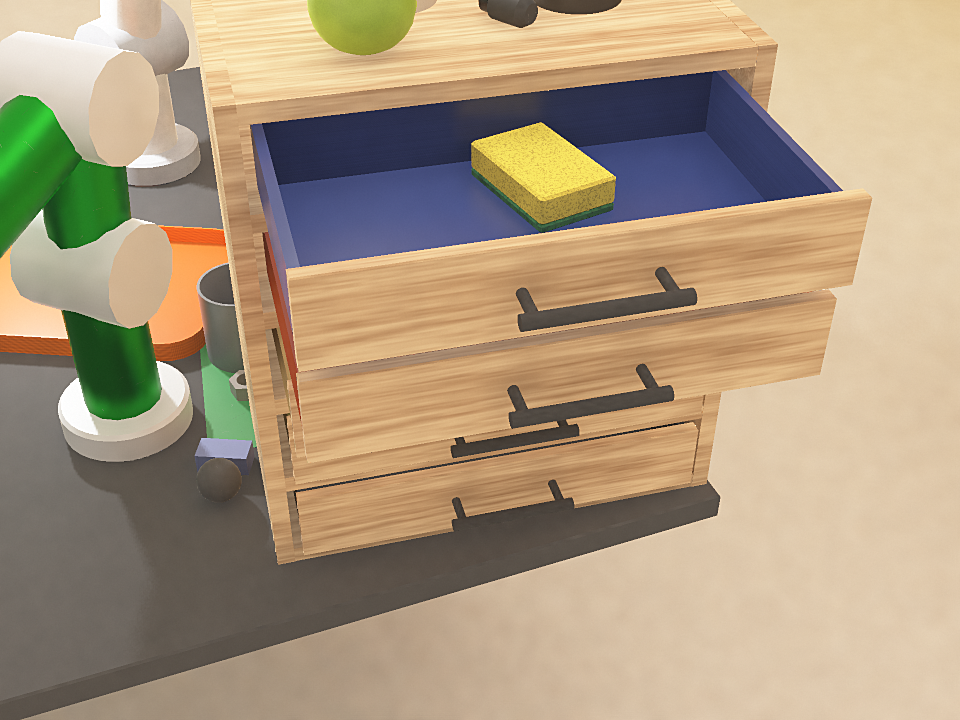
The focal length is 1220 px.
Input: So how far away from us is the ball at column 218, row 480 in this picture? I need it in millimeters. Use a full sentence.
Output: The ball at column 218, row 480 lies at roughly 1155 mm from the camera.
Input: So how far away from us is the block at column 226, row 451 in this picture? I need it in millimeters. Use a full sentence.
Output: The block at column 226, row 451 lies at roughly 1207 mm from the camera.
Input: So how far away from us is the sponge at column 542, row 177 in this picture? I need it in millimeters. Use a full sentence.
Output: The sponge at column 542, row 177 lies at roughly 877 mm from the camera.
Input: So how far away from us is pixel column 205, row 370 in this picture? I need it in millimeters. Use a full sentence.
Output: Pixel column 205, row 370 lies at roughly 1342 mm from the camera.
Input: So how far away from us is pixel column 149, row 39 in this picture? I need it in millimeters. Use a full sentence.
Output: Pixel column 149, row 39 lies at roughly 1558 mm from the camera.
